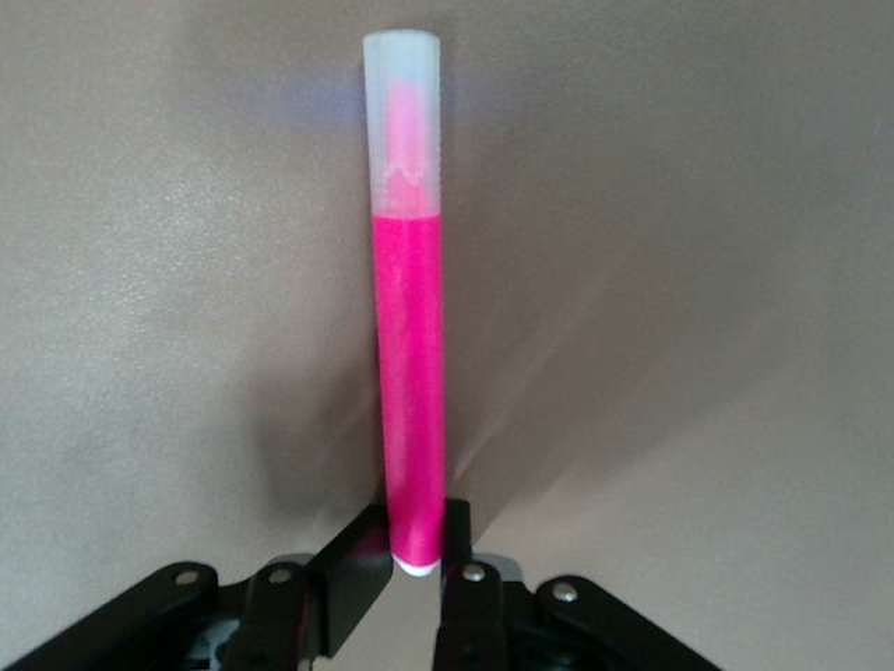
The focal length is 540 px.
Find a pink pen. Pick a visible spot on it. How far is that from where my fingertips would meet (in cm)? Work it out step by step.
Where the fingertips would meet: pixel (414, 534), depth ≈ 16.4 cm
Pink pen: pixel (411, 350), depth ≈ 12.8 cm
Ahead = object depth - fingertip depth = 12.8 - 16.4 = -3.6 cm
Right of the fingertips ≈ 0.2 cm
Down from the fingertips ≈ -5.7 cm
Distance = √(ahead² + right² + down²) = √((-3.6)² + 0.2² + (-5.7)²) = 6.7 cm
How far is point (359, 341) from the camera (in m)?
0.14
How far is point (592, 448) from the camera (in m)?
0.15
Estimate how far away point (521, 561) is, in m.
0.17
